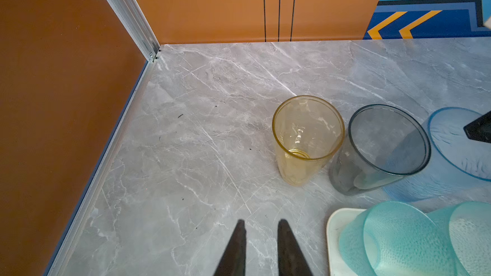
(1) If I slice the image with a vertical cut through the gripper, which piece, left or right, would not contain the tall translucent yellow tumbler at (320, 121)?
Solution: left
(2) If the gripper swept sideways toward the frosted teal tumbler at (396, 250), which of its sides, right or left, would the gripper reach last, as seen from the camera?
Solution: right
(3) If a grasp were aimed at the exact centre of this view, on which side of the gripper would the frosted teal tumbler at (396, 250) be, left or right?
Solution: right
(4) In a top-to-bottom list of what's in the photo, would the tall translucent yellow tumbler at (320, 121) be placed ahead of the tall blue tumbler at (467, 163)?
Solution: yes
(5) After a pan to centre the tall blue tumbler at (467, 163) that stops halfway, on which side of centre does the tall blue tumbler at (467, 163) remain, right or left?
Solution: right
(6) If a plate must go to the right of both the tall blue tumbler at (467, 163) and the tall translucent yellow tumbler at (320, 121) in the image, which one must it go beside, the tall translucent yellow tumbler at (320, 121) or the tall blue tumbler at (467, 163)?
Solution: the tall blue tumbler
